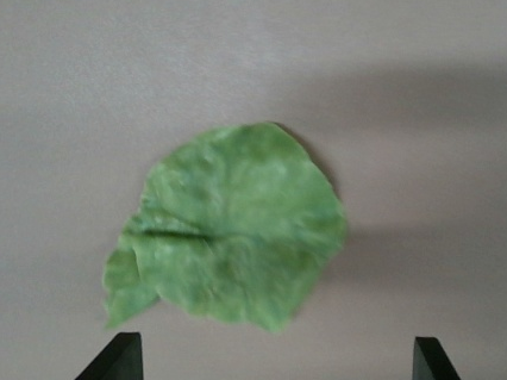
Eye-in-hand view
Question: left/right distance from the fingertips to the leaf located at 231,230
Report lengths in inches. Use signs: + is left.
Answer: 1.3

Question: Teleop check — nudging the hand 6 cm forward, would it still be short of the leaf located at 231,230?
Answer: yes

